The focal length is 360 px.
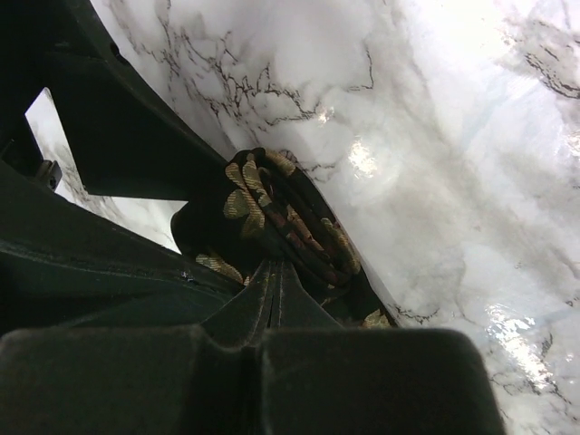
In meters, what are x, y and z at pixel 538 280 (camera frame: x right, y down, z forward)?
(0.092, 0.023, 0.131)

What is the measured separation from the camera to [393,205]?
14.8 centimetres

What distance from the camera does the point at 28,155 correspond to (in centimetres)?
14.6

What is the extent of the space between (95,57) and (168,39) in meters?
0.06

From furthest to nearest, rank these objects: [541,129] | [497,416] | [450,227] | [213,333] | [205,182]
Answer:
[205,182], [450,227], [541,129], [213,333], [497,416]

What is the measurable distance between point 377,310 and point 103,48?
5.93 inches

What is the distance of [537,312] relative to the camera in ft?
0.44

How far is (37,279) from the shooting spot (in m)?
0.10

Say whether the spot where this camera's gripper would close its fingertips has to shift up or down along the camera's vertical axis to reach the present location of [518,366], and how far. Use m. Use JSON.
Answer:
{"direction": "down", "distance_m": 0.041}

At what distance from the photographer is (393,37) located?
0.13m

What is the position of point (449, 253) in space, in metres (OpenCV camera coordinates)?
(0.064, 0.014, 0.143)

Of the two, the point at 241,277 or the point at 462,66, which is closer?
the point at 462,66

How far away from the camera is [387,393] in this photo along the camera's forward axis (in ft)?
0.10

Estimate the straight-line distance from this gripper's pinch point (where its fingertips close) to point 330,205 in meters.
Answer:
0.04

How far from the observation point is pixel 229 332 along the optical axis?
2.97 inches

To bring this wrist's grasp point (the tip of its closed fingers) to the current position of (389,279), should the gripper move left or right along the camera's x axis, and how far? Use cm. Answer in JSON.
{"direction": "right", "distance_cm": 4.9}

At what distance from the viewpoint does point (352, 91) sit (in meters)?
0.14

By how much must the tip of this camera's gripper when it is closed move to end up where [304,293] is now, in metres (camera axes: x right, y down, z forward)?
(0.010, 0.002, -0.046)

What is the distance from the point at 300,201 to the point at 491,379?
0.11 meters

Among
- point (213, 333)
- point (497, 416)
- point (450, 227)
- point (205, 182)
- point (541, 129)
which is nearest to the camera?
point (497, 416)

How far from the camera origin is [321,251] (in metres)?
0.15

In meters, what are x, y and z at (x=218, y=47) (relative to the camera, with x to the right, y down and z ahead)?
(-0.034, -0.079, 0.163)

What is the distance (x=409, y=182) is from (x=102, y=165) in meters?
0.13

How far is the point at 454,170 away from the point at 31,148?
0.17m

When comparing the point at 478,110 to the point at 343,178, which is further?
the point at 343,178

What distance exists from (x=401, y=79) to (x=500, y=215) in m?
0.06

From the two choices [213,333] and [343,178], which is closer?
[213,333]
